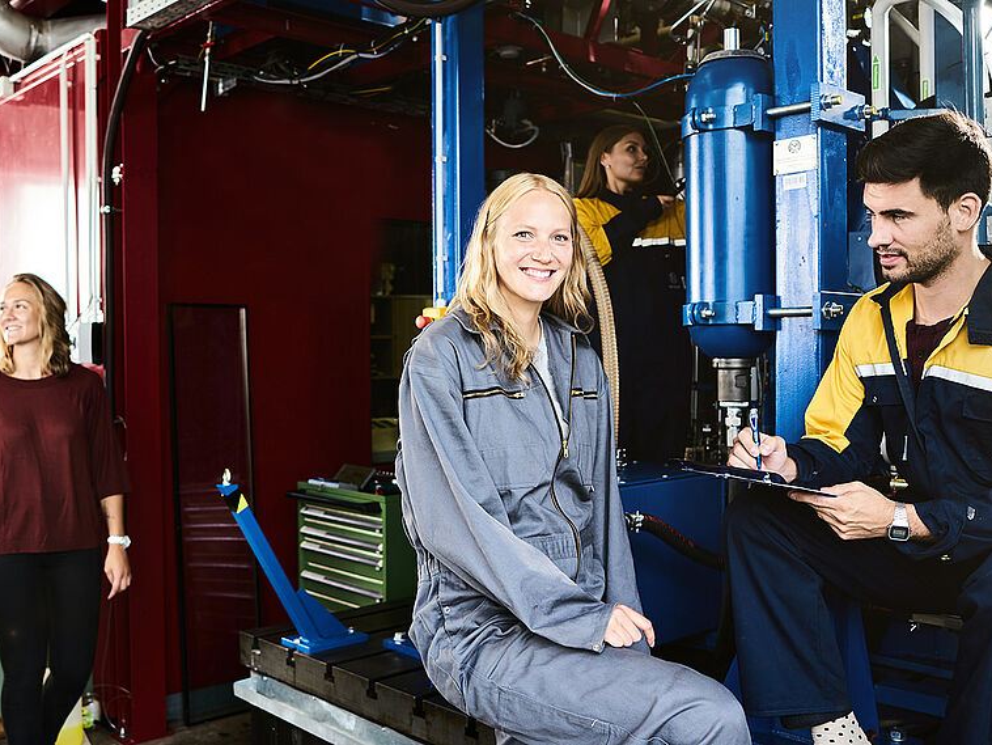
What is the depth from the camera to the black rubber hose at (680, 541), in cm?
287.1
